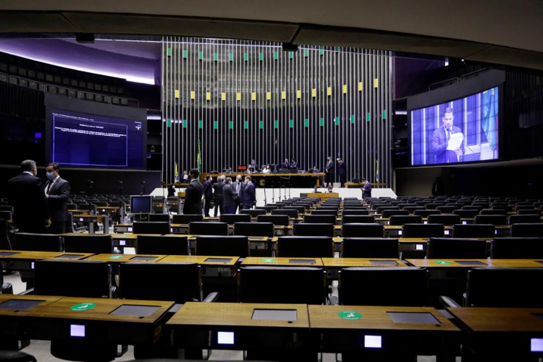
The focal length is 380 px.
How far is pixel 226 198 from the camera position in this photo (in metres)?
9.41

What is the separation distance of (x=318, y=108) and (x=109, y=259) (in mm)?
20825

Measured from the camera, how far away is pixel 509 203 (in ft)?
34.6

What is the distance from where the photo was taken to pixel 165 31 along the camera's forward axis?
3.76 metres

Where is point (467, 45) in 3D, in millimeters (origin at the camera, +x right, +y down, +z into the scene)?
(2062, -1424, 3969)

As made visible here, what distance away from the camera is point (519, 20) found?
3305mm

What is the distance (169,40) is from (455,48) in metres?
3.64

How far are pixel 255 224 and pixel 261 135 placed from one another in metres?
18.5

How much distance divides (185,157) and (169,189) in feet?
24.9

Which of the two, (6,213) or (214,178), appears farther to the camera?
(214,178)

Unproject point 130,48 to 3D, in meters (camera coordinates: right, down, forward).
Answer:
(-8.25, -7.73, 21.98)

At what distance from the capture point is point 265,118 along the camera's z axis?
23.1 m

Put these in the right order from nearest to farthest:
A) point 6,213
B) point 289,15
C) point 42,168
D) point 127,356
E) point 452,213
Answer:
point 127,356, point 289,15, point 6,213, point 452,213, point 42,168

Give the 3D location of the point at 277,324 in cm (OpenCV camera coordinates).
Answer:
(2, 61, 159)

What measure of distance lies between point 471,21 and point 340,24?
1.16 m

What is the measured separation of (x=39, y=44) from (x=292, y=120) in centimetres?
1409

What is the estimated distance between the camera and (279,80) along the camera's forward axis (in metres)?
23.2

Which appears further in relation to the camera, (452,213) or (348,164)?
(348,164)

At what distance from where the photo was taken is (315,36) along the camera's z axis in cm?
375

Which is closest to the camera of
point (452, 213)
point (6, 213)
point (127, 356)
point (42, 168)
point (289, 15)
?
point (127, 356)

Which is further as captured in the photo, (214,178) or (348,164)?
(348,164)

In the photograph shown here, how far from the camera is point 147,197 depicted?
8688mm

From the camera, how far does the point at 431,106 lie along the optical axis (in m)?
17.8
